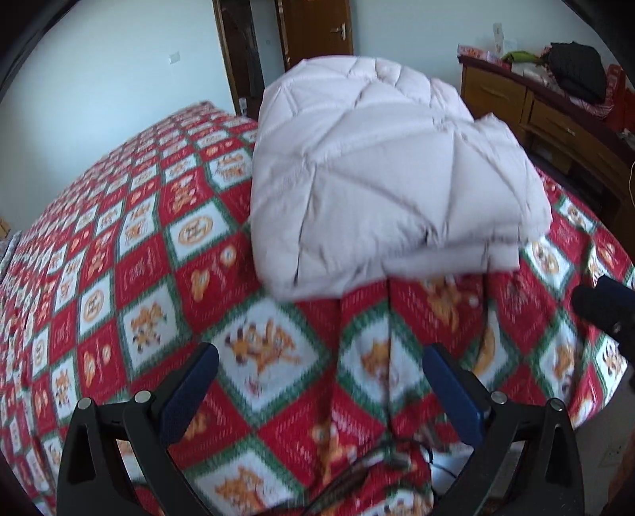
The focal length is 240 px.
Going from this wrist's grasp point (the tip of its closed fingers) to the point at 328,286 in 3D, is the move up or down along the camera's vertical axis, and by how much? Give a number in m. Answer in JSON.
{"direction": "up", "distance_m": 0.026}

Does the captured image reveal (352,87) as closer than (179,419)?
No

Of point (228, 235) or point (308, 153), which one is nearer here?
point (308, 153)

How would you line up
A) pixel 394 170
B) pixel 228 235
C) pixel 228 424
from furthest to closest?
pixel 228 235
pixel 228 424
pixel 394 170

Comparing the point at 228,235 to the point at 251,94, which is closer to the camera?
the point at 228,235

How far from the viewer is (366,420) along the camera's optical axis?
14.6 cm

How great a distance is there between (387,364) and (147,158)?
2.401 feet

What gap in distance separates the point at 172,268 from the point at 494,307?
311 millimetres

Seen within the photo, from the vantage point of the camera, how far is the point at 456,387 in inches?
2.85

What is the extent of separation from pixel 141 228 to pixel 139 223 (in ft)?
0.06

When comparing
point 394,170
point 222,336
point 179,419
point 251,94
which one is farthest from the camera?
point 251,94

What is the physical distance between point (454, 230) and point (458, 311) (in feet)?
0.22

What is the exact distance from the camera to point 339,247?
13.7 centimetres

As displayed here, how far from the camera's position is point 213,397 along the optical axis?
165mm

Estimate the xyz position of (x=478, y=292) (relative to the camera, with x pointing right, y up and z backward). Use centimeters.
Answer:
(12.4, -1.5, -16.3)

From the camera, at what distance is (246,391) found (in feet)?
0.55

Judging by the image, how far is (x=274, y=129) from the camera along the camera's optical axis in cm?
18.8

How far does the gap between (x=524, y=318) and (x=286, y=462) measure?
8.40 inches

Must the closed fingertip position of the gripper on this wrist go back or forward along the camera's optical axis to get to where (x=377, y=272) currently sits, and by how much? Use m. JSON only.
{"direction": "forward", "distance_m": 0.029}

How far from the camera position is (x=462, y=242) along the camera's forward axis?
0.14 metres

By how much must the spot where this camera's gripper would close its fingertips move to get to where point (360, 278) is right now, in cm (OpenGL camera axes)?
(2.7, 3.1, -3.2)

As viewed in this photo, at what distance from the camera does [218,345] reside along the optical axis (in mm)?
187

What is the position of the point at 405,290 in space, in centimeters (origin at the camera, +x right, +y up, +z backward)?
(6.3, -1.2, -17.2)

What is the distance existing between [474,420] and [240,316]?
7.32 inches

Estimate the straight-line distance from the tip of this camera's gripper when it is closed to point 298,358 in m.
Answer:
0.06

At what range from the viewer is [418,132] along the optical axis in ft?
0.44

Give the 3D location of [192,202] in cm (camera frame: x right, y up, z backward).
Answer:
(-18.4, 10.3, -31.2)
